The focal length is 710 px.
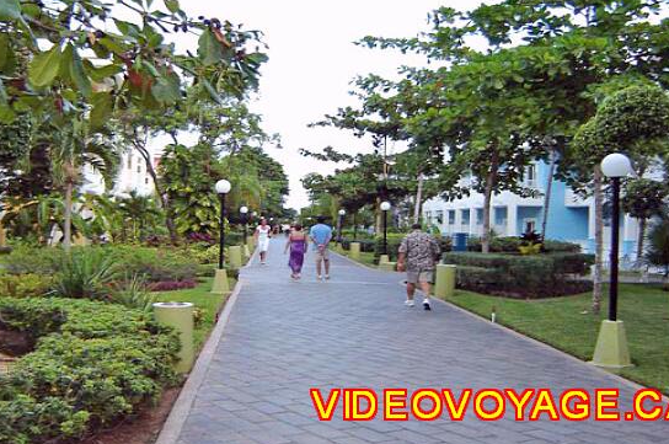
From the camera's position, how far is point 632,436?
545 cm

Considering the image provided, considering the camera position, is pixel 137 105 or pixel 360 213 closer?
pixel 137 105

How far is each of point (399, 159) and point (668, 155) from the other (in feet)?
31.8

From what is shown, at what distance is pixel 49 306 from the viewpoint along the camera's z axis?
7546 millimetres

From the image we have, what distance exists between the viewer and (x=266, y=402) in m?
6.12

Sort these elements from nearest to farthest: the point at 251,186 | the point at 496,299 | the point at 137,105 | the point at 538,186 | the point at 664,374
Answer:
the point at 137,105
the point at 664,374
the point at 496,299
the point at 251,186
the point at 538,186

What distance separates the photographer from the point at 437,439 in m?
5.20

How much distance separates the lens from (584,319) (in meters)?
11.9

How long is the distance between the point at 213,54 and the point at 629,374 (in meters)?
6.45

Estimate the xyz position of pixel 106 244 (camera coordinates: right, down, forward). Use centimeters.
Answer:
(-740, 72, 2286)

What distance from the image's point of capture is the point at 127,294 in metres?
8.89

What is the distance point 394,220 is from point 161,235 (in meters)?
28.3

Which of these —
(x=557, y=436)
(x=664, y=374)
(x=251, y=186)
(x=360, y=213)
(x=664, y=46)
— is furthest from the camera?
(x=360, y=213)

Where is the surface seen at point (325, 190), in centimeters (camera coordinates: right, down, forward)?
(-50, -173, 3810)

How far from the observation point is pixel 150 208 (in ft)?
85.5

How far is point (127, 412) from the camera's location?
16.6 ft

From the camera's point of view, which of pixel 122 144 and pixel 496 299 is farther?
pixel 122 144

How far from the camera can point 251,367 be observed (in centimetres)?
760

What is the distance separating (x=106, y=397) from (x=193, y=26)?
9.28ft

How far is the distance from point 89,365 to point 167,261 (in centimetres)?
1225

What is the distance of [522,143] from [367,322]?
899 cm

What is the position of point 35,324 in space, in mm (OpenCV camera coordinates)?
(-3212, 1094, 7568)

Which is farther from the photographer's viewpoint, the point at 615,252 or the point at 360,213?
the point at 360,213
